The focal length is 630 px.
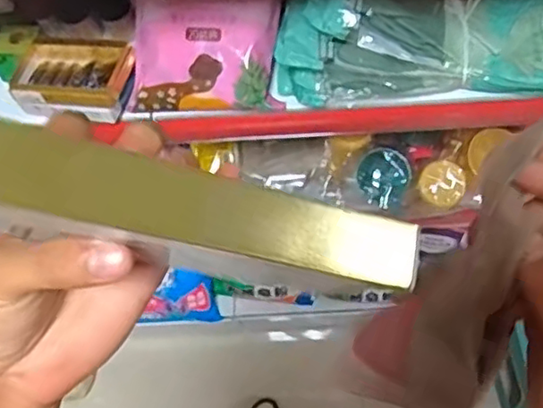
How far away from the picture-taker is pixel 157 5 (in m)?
0.867

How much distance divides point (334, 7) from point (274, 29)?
0.103 meters

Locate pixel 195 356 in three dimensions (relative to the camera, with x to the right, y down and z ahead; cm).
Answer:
(-19.8, 39.9, 164.4)

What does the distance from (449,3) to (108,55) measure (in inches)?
18.49

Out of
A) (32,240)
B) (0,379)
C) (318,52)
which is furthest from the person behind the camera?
(318,52)

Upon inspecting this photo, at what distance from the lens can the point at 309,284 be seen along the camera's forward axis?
4.881 ft

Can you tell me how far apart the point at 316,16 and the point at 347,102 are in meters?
0.121

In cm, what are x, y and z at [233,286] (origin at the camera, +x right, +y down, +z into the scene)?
(-8.7, 19.4, 147.1)

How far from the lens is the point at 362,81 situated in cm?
82.9

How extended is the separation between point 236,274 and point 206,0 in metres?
0.737

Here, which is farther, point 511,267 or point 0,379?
point 0,379

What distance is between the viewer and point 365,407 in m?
1.564

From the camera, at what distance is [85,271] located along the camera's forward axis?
0.837ft

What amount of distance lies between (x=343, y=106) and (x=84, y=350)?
0.605m

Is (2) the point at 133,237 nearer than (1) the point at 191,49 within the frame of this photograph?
Yes

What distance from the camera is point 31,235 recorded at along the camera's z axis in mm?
258

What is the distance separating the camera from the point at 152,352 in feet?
5.411

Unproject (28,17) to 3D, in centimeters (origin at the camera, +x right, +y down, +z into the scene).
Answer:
(-34.2, -26.3, 93.7)

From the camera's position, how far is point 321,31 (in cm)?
78.0

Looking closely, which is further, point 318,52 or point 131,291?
point 318,52

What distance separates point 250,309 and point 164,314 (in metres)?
0.202

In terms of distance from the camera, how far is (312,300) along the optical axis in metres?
1.498

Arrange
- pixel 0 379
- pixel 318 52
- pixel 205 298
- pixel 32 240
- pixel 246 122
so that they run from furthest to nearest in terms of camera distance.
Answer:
pixel 205 298, pixel 246 122, pixel 318 52, pixel 0 379, pixel 32 240
